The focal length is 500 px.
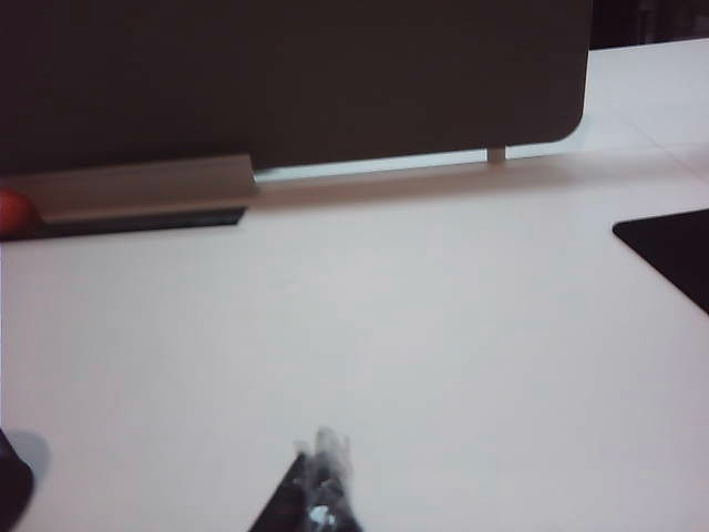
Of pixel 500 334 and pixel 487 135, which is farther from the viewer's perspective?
pixel 487 135

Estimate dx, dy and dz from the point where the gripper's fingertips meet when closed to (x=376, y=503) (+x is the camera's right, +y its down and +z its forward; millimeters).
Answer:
(17, 88, 168)

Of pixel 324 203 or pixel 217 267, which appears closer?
pixel 217 267

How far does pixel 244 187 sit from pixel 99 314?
268 mm

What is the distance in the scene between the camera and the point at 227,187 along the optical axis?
0.672 metres

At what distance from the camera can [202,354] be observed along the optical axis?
0.392 meters

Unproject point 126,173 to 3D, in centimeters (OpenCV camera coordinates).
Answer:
(-31.3, -12.1, 67.6)

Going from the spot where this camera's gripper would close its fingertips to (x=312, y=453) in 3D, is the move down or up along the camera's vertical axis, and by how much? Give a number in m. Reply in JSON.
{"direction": "down", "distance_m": 0.074}

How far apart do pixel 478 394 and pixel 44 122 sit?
2.207 ft

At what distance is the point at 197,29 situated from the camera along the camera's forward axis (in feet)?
1.973

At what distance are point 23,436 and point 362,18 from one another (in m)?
0.520

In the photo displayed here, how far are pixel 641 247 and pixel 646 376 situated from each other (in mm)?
166

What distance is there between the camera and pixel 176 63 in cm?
62.5

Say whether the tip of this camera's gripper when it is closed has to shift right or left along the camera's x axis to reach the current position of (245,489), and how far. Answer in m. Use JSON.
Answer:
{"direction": "left", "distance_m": 0.055}

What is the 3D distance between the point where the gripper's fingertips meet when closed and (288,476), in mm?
207

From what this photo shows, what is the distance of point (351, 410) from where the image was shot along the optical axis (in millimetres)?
322

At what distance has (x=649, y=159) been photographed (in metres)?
0.618

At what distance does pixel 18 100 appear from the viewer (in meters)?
0.666

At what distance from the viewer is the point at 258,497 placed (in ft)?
0.906

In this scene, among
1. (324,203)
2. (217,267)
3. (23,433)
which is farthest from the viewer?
(324,203)

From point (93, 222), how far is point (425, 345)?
0.510 m

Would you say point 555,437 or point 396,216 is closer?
point 555,437

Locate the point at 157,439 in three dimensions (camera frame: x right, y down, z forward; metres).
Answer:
(-0.129, 0.111, 0.322)

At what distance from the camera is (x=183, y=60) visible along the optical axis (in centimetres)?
62.2

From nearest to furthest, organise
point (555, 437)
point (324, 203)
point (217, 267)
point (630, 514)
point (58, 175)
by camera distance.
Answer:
1. point (630, 514)
2. point (555, 437)
3. point (217, 267)
4. point (324, 203)
5. point (58, 175)

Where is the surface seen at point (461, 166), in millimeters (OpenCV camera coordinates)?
(135, -130, 674)

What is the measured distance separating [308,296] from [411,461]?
0.639 feet
